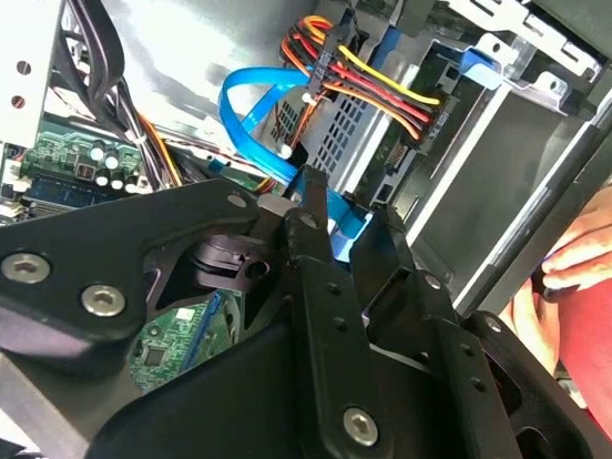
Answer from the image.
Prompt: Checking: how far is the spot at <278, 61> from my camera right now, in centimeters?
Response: The camera is 30.0 cm from the spot at <278, 61>.

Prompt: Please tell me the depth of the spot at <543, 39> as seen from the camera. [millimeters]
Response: 156 mm.

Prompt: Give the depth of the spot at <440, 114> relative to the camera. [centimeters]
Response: It's about 16.8 cm away.

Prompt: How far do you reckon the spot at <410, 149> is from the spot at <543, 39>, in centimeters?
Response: The distance is about 6.2 cm.

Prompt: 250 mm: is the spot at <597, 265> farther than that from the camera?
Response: Yes

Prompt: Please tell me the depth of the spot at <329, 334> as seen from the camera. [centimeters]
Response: 8.0 cm from the camera.

